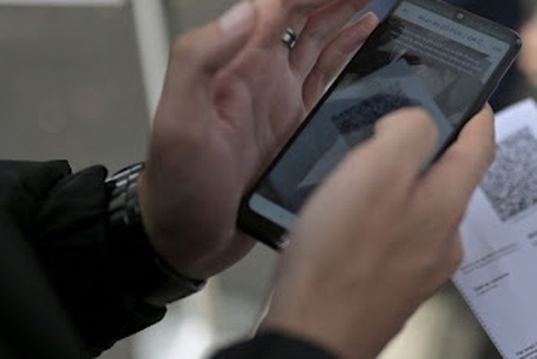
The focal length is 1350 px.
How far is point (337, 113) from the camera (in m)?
0.67
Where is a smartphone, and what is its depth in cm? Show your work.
Location: (378, 87)
Edges: (238, 220), (486, 19)
Size in pixels = sqrt((486 - 238)^2 + (220 - 19)^2) = 319 px
Actual size ≈ 15.9 cm
Depth = focal length * actual size / size in pixels = 1350 * 15.9 / 319 = 67.3 cm
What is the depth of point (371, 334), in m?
0.56
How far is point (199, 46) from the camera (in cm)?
63.5
